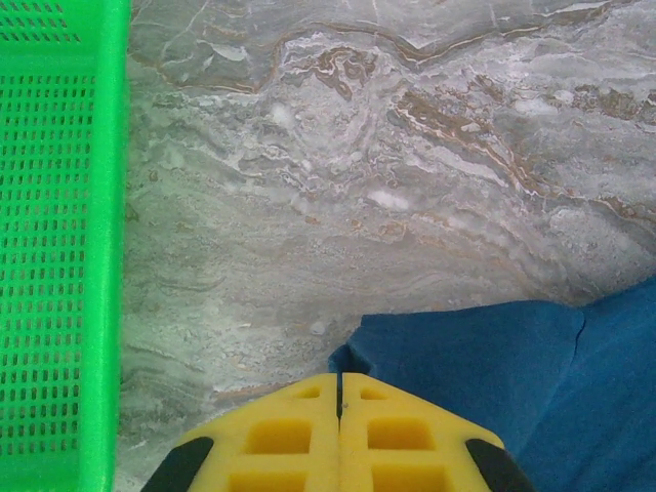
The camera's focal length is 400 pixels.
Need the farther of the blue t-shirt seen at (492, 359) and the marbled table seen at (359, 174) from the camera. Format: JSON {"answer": "marbled table"}
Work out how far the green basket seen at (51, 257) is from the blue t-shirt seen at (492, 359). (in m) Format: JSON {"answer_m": 0.322}
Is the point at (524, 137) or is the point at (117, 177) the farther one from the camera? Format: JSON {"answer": "point at (524, 137)"}
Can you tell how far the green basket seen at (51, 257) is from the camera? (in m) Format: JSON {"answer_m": 0.289}
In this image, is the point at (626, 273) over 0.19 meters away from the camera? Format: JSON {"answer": true}
